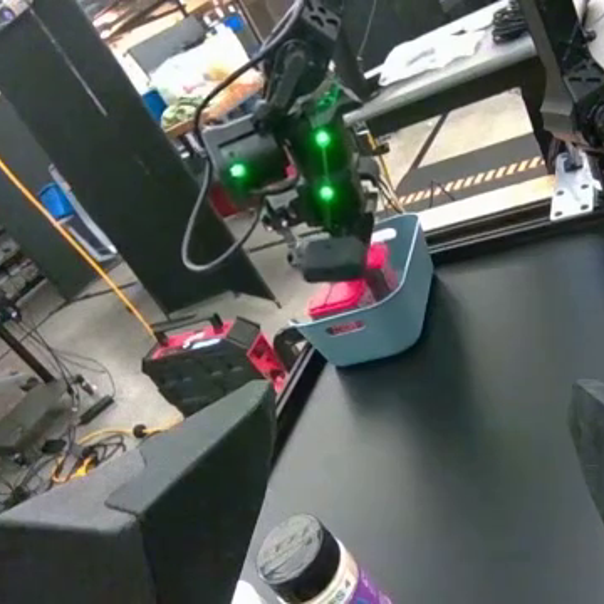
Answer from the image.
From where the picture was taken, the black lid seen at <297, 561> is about 0.296 metres away.
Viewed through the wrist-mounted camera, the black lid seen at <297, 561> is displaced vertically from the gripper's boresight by 0.176 metres down.
